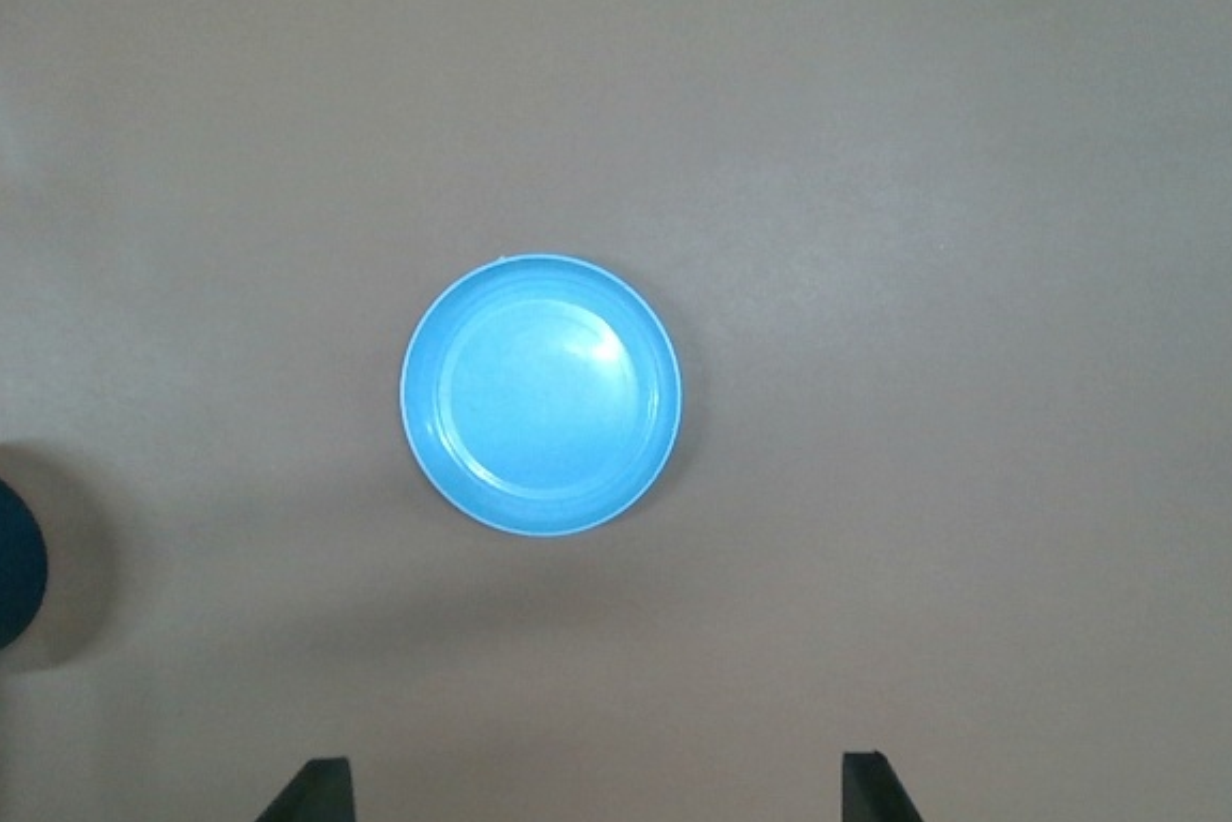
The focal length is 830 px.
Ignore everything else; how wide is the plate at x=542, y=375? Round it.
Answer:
around 0.20 m
